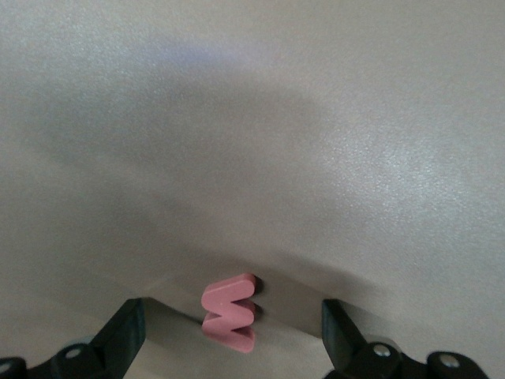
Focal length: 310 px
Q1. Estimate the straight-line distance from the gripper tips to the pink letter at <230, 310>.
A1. 2.8 centimeters

